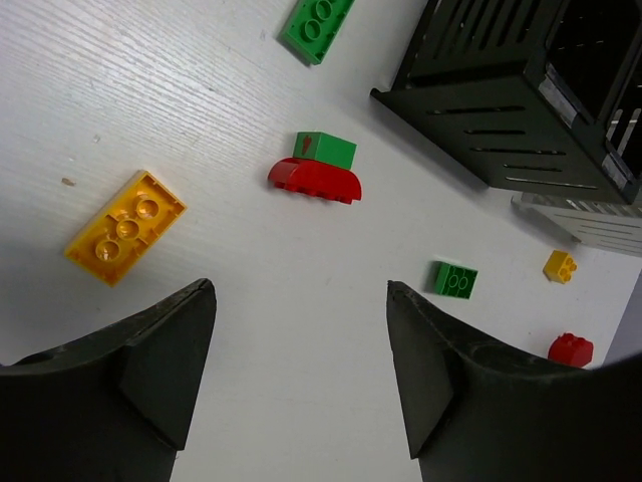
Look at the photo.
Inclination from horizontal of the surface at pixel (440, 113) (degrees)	89
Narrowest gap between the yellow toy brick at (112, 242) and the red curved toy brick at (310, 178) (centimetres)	6
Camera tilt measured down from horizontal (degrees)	55
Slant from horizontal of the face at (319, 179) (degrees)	1
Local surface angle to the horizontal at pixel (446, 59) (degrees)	88
